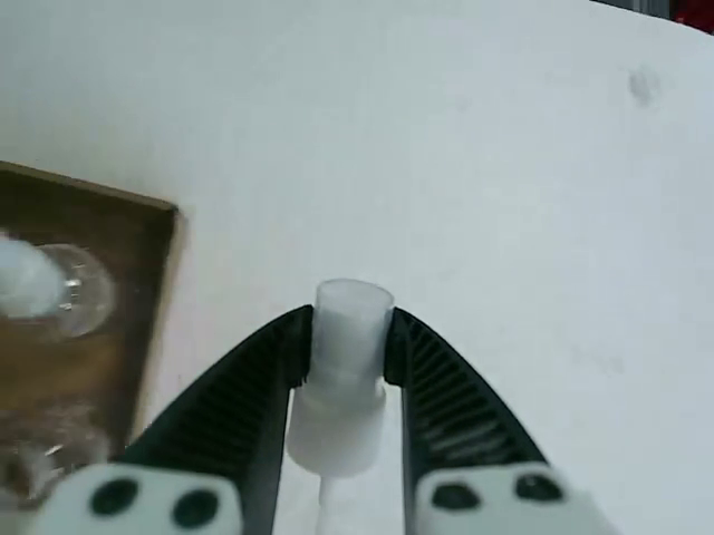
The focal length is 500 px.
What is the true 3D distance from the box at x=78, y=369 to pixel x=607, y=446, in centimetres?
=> I'd say 32.5 cm.
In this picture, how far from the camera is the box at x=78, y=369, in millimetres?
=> The depth is 275 mm.
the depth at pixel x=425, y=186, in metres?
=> Roughly 0.332 m.
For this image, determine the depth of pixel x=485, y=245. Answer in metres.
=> It's about 0.335 m away.
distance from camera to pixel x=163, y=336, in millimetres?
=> Estimated at 286 mm.
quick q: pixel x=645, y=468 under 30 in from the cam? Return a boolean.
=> true
